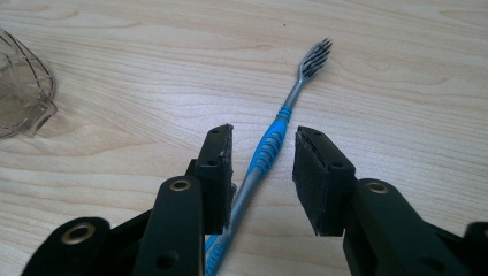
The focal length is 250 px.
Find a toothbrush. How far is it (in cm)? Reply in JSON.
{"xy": [218, 245], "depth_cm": 13.4}
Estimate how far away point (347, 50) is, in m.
0.181
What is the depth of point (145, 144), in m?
0.167
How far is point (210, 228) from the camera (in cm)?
7.9
